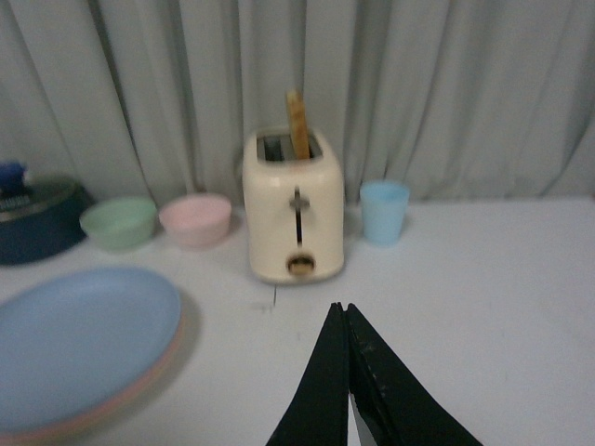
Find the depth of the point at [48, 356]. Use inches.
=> 15.8
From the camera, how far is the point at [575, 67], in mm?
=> 569
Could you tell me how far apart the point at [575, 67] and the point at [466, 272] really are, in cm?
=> 36.8
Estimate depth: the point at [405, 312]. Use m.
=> 0.460
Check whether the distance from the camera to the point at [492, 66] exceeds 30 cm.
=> Yes
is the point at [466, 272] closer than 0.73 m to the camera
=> Yes
